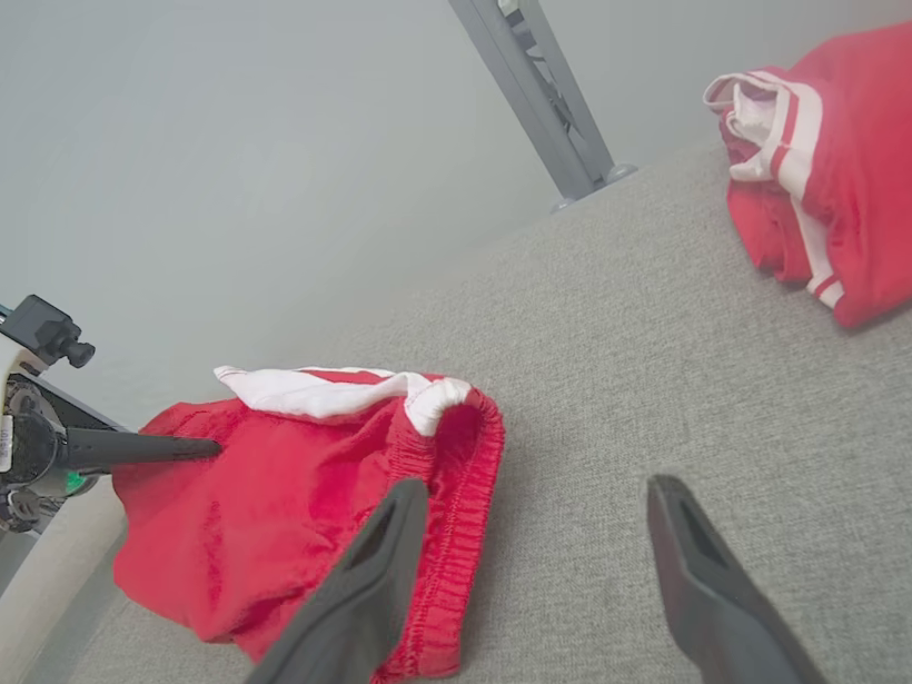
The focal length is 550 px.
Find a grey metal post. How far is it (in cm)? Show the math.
Position in the image: (541, 93)
Edge pixels: (508, 104), (571, 69)
Span in the image = √((571 − 508)² + (104 − 69)²) = 72 px
True span ≈ 6.9 cm
Depth = focal length × true span / span in the image = 550 × 6.9 / 72 = 52.7 cm
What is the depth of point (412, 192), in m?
0.62
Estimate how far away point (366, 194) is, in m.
0.63
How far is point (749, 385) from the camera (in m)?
0.18
